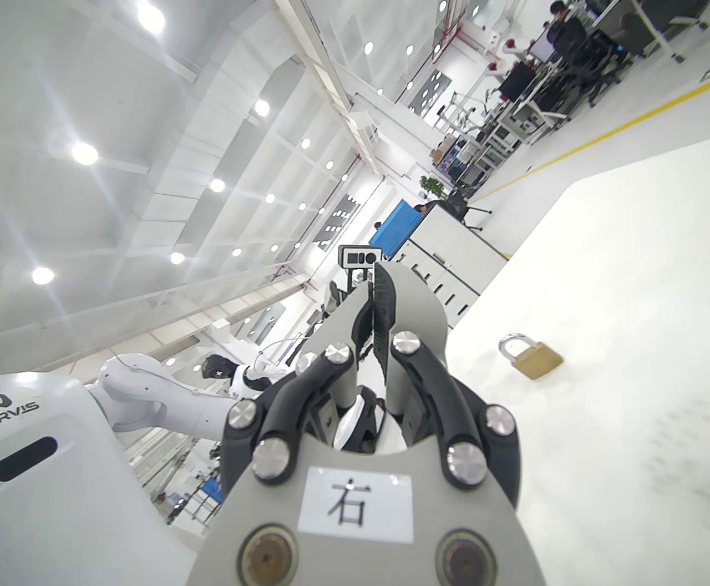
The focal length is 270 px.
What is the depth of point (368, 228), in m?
6.341
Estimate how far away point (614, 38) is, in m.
2.752
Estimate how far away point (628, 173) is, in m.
0.379
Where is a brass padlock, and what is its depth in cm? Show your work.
Location: (536, 360)
Endpoints: (518, 369), (537, 342)
Apparent span = sqrt((537 - 518)^2 + (369 - 342)^2) = 33 px
True span: about 3.9 cm
Depth = focal length * true span / apparent span = 270 * 3.9 / 33 = 31.9 cm
